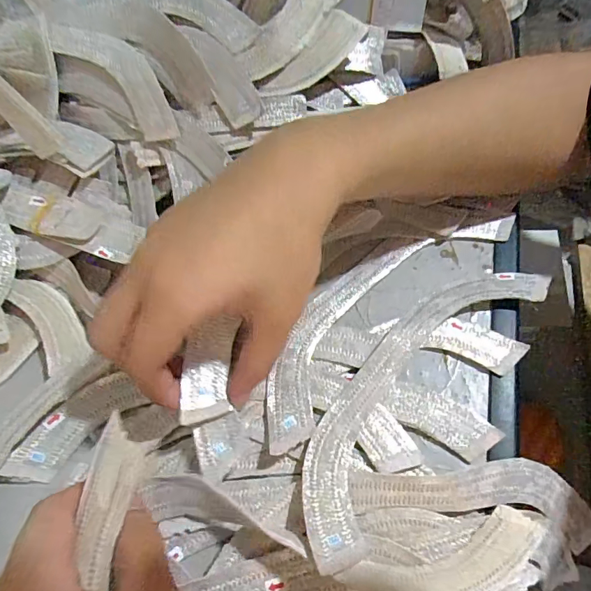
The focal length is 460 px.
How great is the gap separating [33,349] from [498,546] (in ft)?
0.966

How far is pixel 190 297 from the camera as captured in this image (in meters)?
0.205

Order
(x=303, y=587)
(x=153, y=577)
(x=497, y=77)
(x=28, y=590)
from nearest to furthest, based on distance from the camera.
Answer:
(x=28, y=590) < (x=153, y=577) < (x=303, y=587) < (x=497, y=77)

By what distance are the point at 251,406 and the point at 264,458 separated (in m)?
0.031

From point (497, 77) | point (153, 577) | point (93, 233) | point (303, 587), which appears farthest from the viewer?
point (93, 233)

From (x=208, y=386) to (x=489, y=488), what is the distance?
0.160 meters

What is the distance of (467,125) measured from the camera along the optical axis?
10.13 inches

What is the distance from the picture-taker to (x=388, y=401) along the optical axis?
0.260 metres

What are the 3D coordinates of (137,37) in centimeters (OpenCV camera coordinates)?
(-10.6, -17.5, 33.5)

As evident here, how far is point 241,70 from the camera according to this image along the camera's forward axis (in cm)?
32.9

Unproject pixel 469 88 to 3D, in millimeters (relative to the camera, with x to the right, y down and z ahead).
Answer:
(103, -121, 272)

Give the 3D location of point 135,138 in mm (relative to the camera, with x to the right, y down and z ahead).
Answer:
(-111, -109, 341)

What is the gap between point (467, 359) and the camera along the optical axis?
10.77 inches

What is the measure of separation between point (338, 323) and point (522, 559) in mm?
163

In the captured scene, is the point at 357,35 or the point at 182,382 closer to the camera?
the point at 182,382

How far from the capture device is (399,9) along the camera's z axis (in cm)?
37.1

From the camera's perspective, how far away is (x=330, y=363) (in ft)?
0.907

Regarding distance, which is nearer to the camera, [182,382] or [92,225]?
[182,382]

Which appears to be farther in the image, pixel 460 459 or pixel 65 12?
pixel 65 12

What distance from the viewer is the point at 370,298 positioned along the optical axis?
0.987 feet

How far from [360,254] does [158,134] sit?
6.33 inches

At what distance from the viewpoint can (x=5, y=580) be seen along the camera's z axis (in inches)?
6.40

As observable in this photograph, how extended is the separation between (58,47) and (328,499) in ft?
1.138
